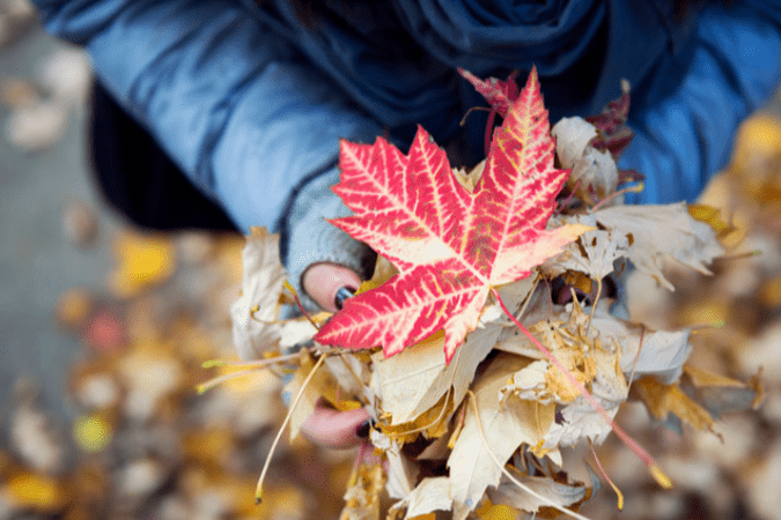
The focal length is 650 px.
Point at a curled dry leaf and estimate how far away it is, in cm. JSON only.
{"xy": [258, 296], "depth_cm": 37.4}
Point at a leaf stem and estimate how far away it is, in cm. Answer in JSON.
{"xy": [594, 402], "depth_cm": 29.6}
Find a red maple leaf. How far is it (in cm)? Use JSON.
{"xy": [447, 229], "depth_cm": 31.7}
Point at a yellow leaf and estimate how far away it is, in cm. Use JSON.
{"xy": [672, 403], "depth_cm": 37.6}
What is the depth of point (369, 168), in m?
0.32
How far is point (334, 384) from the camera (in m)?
0.38
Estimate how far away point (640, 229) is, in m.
0.35
